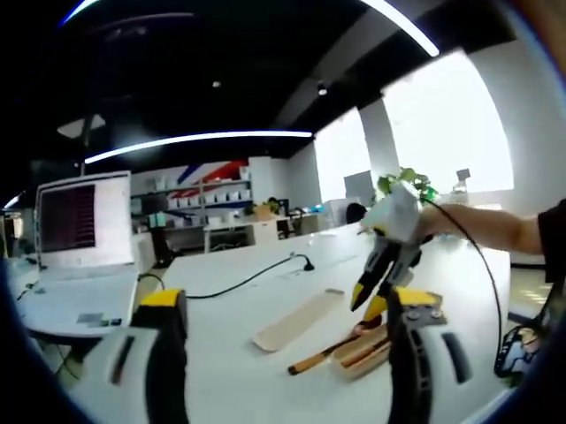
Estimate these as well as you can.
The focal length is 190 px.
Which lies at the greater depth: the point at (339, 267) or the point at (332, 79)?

point at (332, 79)

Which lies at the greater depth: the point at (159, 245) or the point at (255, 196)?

point at (255, 196)

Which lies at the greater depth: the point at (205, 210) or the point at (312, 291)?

point at (205, 210)

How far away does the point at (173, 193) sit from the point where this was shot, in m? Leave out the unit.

4.48

